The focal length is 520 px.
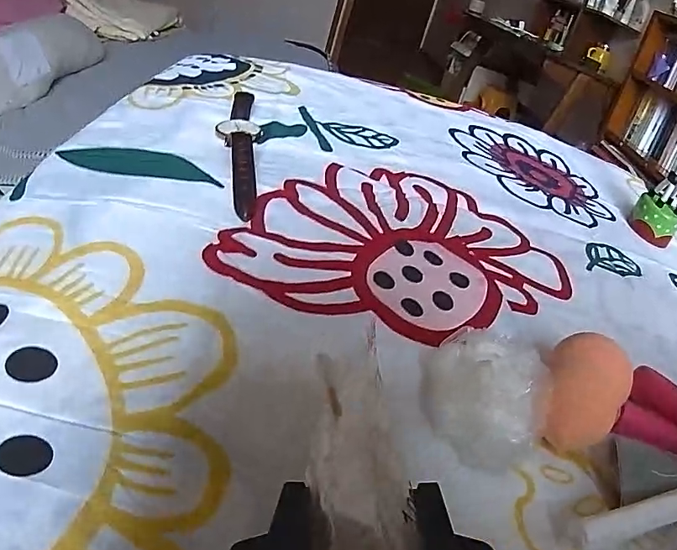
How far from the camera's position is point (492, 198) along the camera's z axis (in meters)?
0.351

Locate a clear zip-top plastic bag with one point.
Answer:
[363,436]

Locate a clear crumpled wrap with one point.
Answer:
[480,398]

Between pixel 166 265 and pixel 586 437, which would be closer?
pixel 586 437

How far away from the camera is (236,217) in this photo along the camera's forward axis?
0.861 feet

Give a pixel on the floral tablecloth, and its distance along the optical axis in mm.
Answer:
(27, 243), 214 mm

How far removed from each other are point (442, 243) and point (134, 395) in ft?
0.601

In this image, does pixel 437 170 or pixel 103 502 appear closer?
pixel 103 502

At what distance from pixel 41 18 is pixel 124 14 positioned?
2.083ft

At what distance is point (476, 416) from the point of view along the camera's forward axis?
6.76 inches

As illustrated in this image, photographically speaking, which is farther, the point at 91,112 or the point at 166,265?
the point at 91,112

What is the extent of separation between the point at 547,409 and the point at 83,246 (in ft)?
0.692

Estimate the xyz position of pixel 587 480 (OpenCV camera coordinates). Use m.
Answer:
(0.100, 0.079, 0.177)

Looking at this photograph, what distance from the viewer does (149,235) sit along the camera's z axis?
0.777 feet

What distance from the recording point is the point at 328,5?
317.2cm

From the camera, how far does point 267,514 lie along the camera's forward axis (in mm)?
142

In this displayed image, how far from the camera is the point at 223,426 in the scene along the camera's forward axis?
164 millimetres

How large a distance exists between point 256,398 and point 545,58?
186.9 cm

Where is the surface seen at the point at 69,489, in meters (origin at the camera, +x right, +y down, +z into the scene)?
(-0.083, 0.061, 0.132)

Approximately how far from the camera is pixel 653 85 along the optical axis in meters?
1.452
